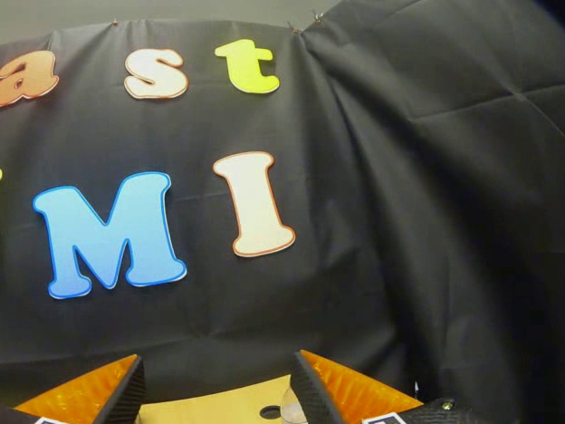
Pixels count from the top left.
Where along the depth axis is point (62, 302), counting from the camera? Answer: 49.2 centimeters.
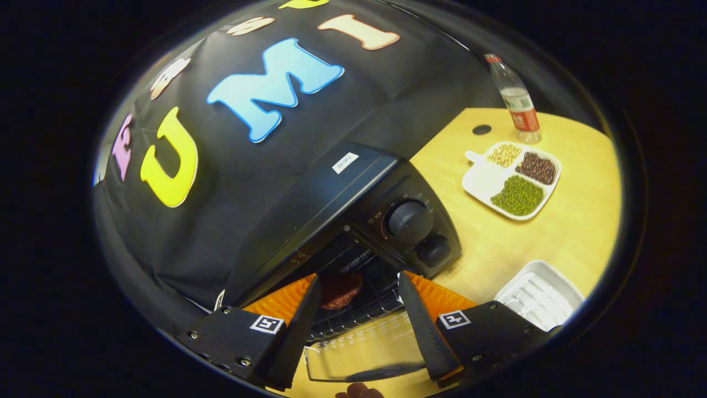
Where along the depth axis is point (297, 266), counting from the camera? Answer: 13.9 centimeters.
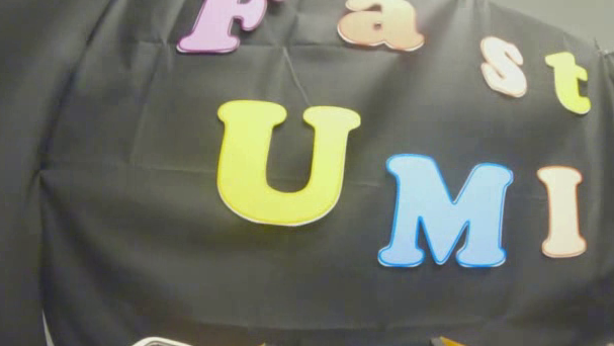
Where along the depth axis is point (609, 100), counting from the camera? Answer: 81.4 centimeters.
